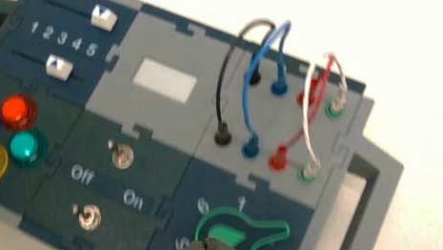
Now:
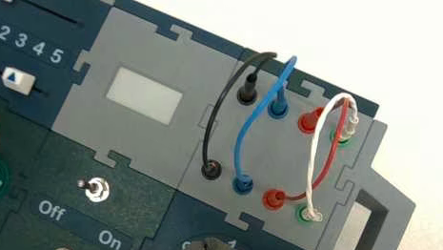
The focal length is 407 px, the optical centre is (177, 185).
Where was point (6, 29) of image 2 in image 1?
[49, 30]
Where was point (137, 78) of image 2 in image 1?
[159, 67]
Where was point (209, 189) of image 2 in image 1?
[220, 154]
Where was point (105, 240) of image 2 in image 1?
[128, 200]
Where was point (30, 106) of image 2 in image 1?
[68, 89]
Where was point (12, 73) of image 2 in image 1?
[55, 61]
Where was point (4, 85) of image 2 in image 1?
[46, 73]
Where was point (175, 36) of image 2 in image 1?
[191, 33]
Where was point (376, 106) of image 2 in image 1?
[364, 86]
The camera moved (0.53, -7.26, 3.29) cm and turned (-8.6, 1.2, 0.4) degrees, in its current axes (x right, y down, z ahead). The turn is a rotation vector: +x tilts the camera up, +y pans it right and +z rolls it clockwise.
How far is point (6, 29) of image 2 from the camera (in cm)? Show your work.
In image 1: (49, 30)
Lens distortion: small
Corrected for the turn = (49, 30) rotated by (8.6, -1.2, -0.4) degrees = (28, -45)
Parallax in y = -45 - 29 = -74 px
Pixels from centre = -45 - 185 = -230 px
Depth = (focal length × move down - pixels from centre × move ahead) / parallax = (407 × (-7.26) - (-230) × 3.29) / (-74) = (-2954.82 - (-756.7)) / (-74) = -2198.12 / (-74) = 29.7 cm
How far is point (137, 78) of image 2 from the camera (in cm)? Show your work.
In image 1: (159, 67)
Lens distortion: small
Corrected for the turn = (159, 67) rotated by (8.6, -1.2, -0.4) degrees = (148, -3)
Parallax in y = -3 - 78 = -81 px
Pixels from centre = -3 - 185 = -188 px
Depth = (focal length × move down - pixels from centre × move ahead) / parallax = (407 × (-7.26) - (-188) × 3.29) / (-81) = (-2954.82 - (-618.52)) / (-81) = -2336.3 / (-81) = 28.8 cm
